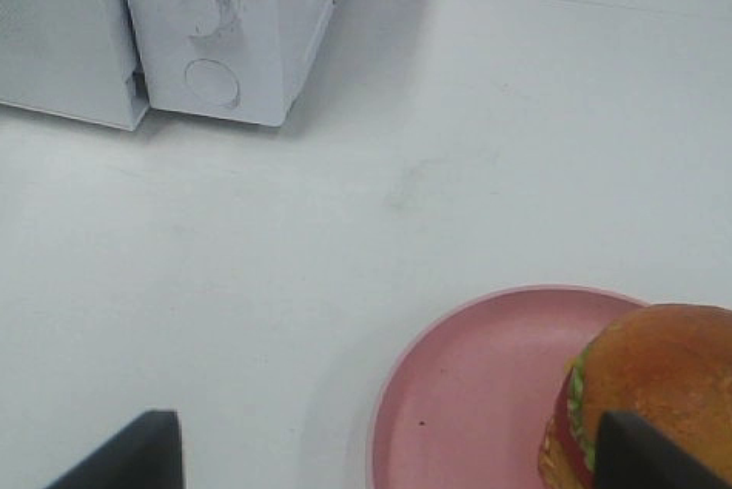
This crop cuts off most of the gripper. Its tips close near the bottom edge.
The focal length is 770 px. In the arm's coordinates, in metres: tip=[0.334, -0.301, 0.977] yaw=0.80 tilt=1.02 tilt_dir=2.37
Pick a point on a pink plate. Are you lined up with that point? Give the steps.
Pink plate: at (469, 432)
Spot straight below the gripper: below the picture
Gap right in the picture ~ 0.044 m
Gap up in the picture ~ 0.121 m
Picture right, in the arm's axes = (cos(yaw), sin(yaw)) = (cos(0.80), sin(0.80)) = (0.697, 0.717)
Picture up, in the arm's axes = (-sin(yaw), cos(yaw)) = (-0.717, 0.697)
Move = gap right * picture right + gap up * picture up = 0.044 * (0.697, 0.717) + 0.121 * (-0.717, 0.697) = (-0.056, 0.116) m
Goal = tip + move = (0.334, -0.301) + (-0.056, 0.116) = (0.278, -0.185) m
Length of the move = sqrt((-0.056)**2 + 0.116**2) = 0.129 m
Lined up (within 0.02 m)? 0.129 >= 0.02, so no
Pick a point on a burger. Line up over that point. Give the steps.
Burger: at (700, 409)
Spot straight below the gripper: below the picture
Gap right in the picture ~ 0.124 m
Gap up in the picture ~ 0.089 m
Picture right, in the arm's axes = (cos(yaw), sin(yaw)) = (cos(0.80), sin(0.80)) = (0.697, 0.717)
Picture up, in the arm's axes = (-sin(yaw), cos(yaw)) = (-0.717, 0.697)
Move = gap right * picture right + gap up * picture up = 0.124 * (0.697, 0.717) + 0.089 * (-0.717, 0.697) = (0.023, 0.151) m
Goal = tip + move = (0.334, -0.301) + (0.023, 0.151) = (0.357, -0.150) m
Length of the move = sqrt(0.023**2 + 0.151**2) = 0.153 m
Lined up to begin with (within 0.02 m)? 0.153 >= 0.02, so no
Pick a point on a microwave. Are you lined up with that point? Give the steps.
Microwave: at (207, 14)
Spot straight below the gripper: below the picture
Gap right in the picture ~ -0.100 m
Gap up in the picture ~ 0.339 m
Picture right, in the arm's axes = (cos(yaw), sin(yaw)) = (cos(0.80), sin(0.80)) = (0.697, 0.717)
Picture up, in the arm's axes = (-sin(yaw), cos(yaw)) = (-0.717, 0.697)
Move = gap right * picture right + gap up * picture up = -0.100 * (0.697, 0.717) + 0.339 * (-0.717, 0.697) = (-0.313, 0.165) m
Goal = tip + move = (0.334, -0.301) + (-0.313, 0.165) = (0.021, -0.136) m
Length of the move = sqrt((-0.313)**2 + 0.165**2) = 0.354 m
Lined up (within 0.02 m)? 0.354 >= 0.02, so no
